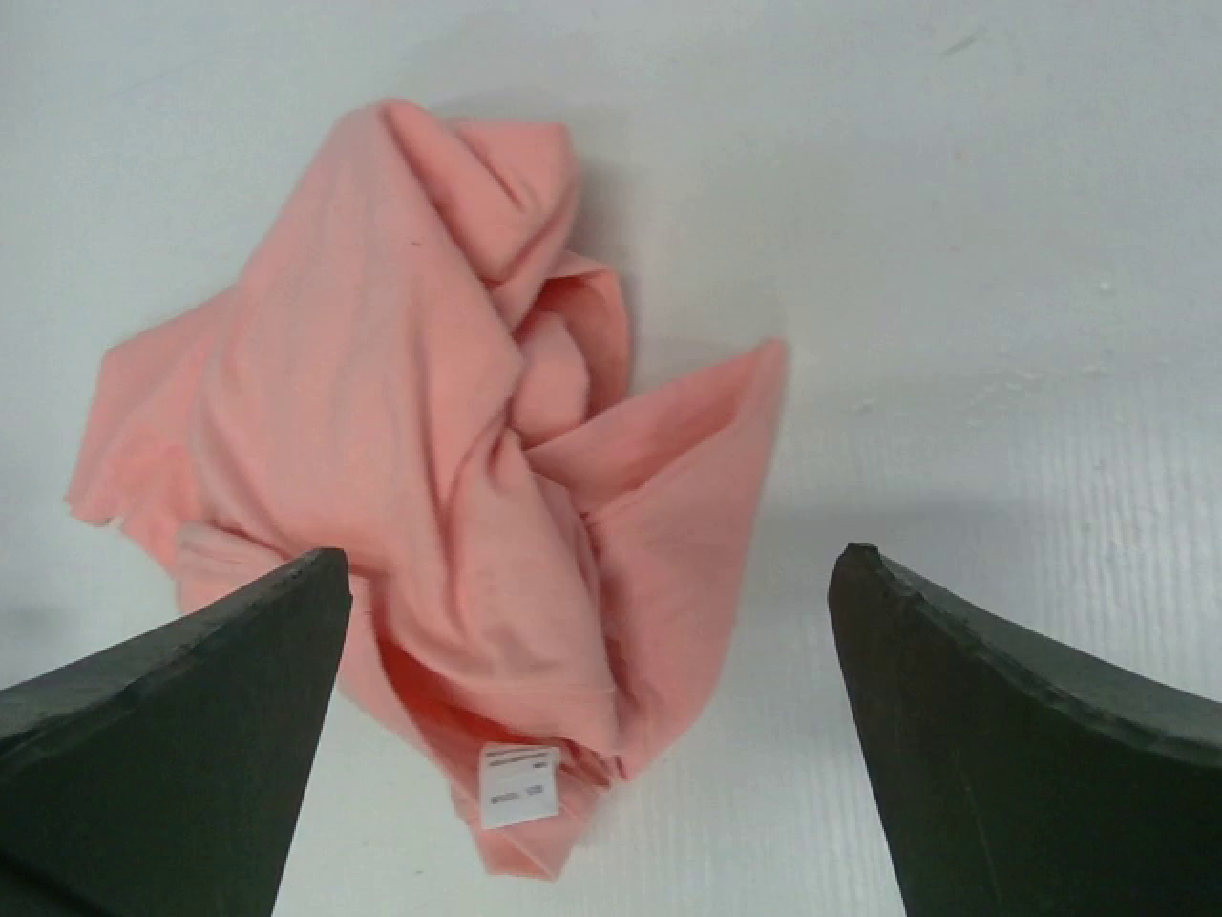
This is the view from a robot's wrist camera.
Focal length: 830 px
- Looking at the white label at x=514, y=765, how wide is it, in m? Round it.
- Just about 0.02 metres.
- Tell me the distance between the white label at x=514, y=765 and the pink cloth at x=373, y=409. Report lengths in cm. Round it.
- It comes to 12 centimetres.
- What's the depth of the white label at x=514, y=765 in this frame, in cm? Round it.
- Maybe 25 centimetres.
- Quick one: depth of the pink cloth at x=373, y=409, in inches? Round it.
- Roughly 10 inches from the viewpoint.
